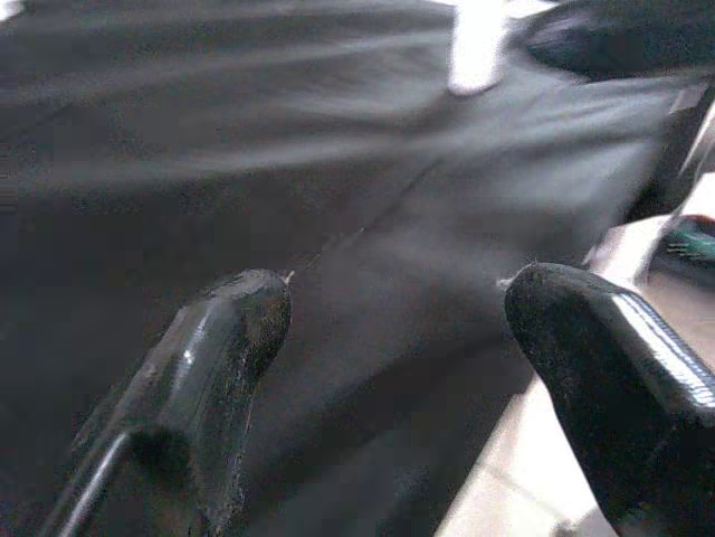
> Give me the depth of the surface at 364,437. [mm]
Roughly 145mm
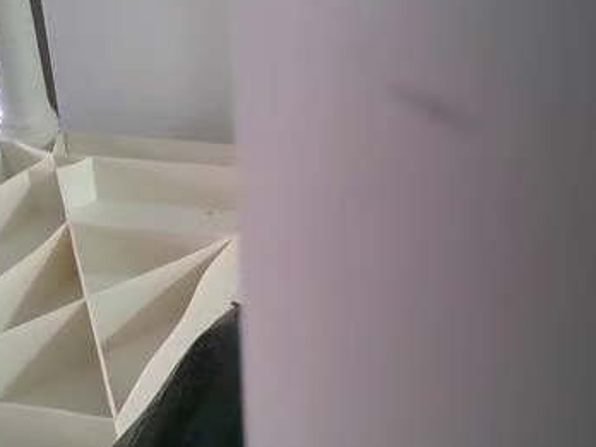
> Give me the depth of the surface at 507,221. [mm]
Roughly 55mm
